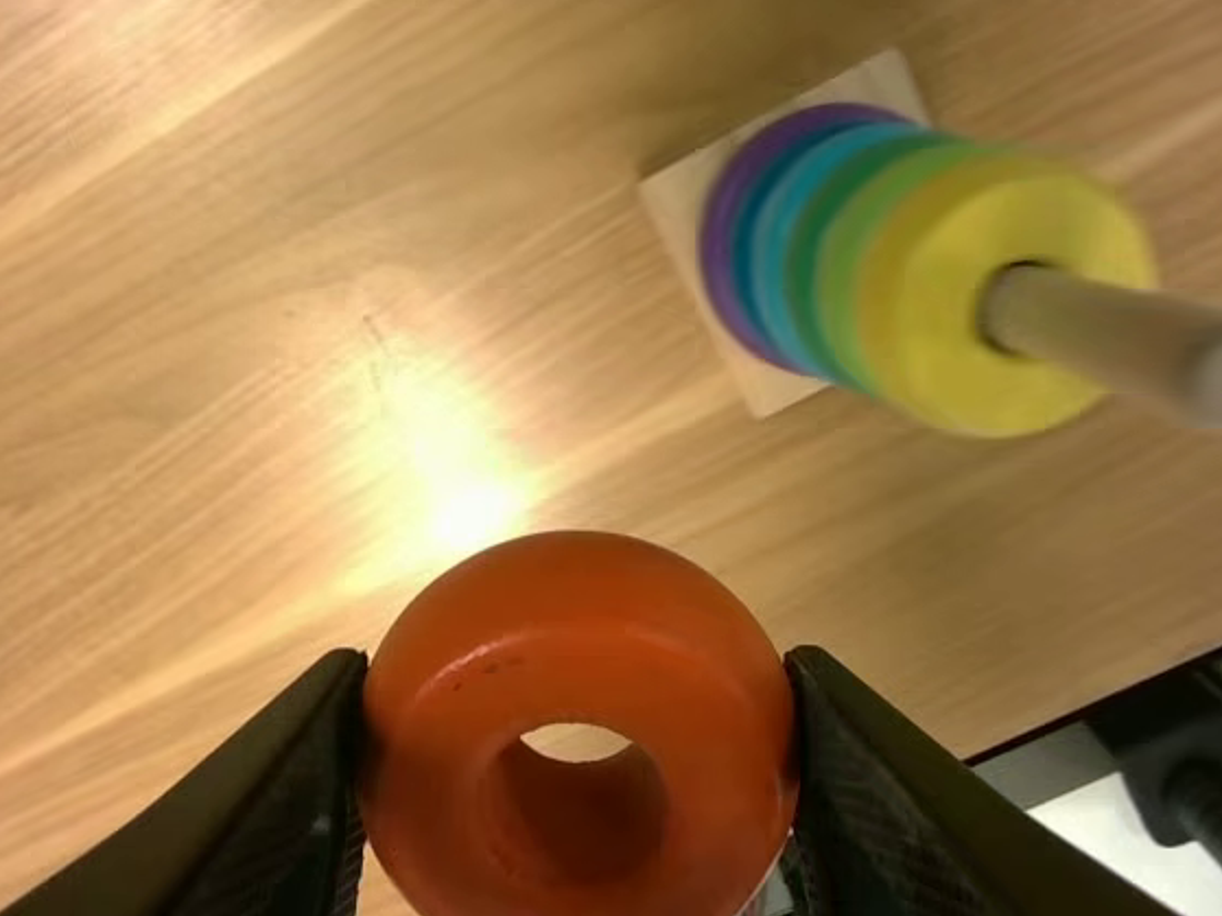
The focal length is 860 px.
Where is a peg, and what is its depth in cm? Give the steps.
Pixel: (1113, 333)
Edge pixels: (1111, 392), (1132, 291)
Size in pixels = √((1132 − 1111)² + (392 − 291)²) = 103 px
Physical size ≈ 1.4 cm
Distance = focal length × physical size / size in pixels = 860 × 1.4 / 103 = 11.7 cm
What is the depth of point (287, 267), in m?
0.281
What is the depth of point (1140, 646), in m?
0.319
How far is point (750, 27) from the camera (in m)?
0.261
